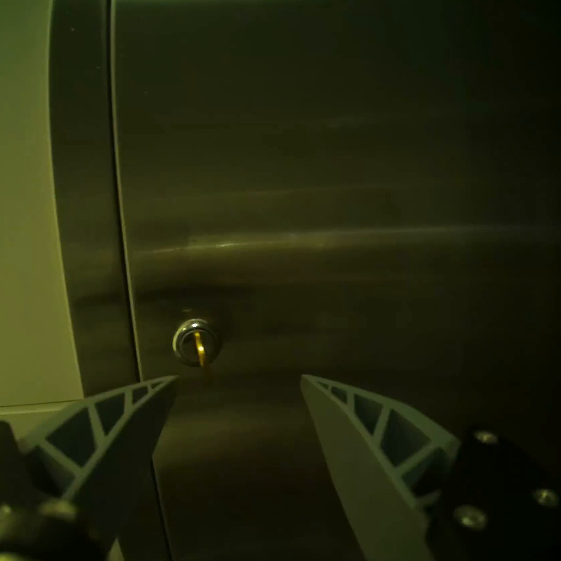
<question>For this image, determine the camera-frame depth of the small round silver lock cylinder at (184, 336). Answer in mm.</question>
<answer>Somewhere near 140 millimetres.</answer>
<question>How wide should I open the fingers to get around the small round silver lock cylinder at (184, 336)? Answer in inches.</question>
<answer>That'd be about 0.8 inches.</answer>
